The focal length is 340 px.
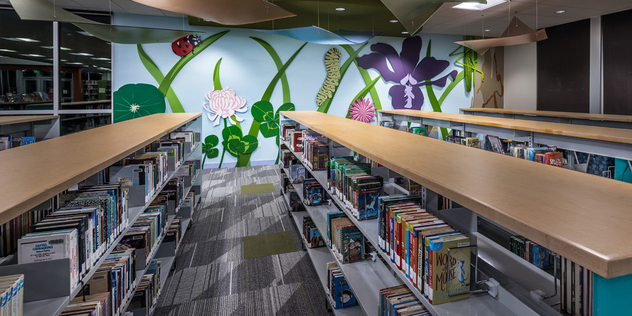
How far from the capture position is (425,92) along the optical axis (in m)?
8.53

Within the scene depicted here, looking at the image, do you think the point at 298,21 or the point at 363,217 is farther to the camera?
the point at 298,21

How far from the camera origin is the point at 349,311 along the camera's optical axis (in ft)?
7.17

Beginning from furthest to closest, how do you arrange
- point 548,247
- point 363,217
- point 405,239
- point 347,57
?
point 347,57
point 363,217
point 405,239
point 548,247

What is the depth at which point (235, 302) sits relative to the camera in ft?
8.38

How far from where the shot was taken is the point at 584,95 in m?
7.40

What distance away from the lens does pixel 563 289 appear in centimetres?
99

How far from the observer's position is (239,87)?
7.20m

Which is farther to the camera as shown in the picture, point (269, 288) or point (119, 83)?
point (119, 83)

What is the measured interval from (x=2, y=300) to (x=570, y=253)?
1407mm

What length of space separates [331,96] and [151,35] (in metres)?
4.30

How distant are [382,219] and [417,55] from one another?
7.74 m

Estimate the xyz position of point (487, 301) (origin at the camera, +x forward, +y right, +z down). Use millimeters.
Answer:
(1189, 601, 502)

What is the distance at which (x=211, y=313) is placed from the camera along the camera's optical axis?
2.42m

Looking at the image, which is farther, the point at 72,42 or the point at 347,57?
the point at 347,57

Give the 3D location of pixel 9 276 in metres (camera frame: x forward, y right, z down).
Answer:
(1.05, -0.94, 0.36)

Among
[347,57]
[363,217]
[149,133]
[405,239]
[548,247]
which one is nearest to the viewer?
[548,247]

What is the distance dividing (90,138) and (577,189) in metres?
2.66

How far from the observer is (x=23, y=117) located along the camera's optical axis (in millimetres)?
4953

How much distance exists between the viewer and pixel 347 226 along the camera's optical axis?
2.10m

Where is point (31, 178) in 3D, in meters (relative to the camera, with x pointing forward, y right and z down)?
(1.26, -1.05, 0.08)

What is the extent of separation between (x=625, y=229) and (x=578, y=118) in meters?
5.44

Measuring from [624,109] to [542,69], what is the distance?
2050mm
